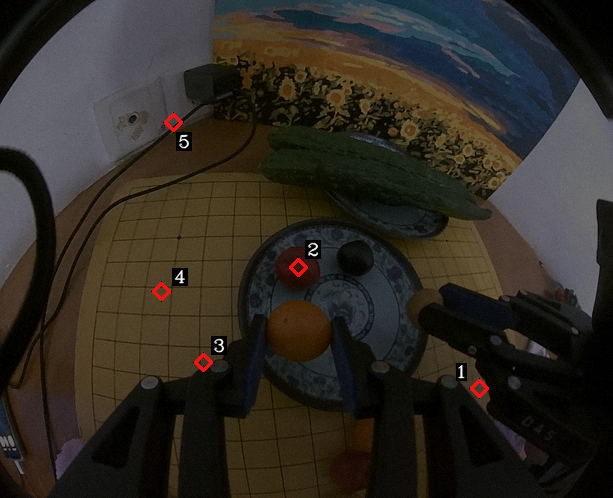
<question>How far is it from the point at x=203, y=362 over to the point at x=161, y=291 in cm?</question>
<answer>approx 6.3cm</answer>
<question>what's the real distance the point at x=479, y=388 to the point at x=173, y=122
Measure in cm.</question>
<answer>About 47.5cm.</answer>
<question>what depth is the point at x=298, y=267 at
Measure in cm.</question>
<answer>Close to 15.1cm.</answer>
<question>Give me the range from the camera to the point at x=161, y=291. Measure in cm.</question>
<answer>Its depth is about 15.7cm.</answer>
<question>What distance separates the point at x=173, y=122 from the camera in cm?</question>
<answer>The camera is 24.1cm from the point at x=173, y=122.</answer>
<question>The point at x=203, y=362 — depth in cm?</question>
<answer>14.0cm from the camera.</answer>
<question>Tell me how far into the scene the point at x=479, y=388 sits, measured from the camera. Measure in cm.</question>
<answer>Around 15.5cm.</answer>
